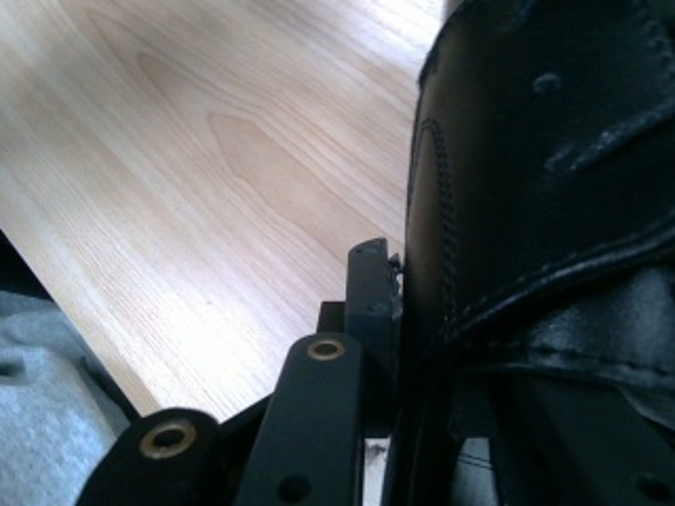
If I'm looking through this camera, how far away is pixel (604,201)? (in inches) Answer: 2.6 in
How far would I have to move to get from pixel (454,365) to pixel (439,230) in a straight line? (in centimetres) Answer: 2.4 cm
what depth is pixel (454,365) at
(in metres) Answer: 0.073 m
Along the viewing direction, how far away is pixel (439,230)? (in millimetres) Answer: 82 mm
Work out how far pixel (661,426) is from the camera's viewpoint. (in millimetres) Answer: 58 mm
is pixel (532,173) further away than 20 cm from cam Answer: nope
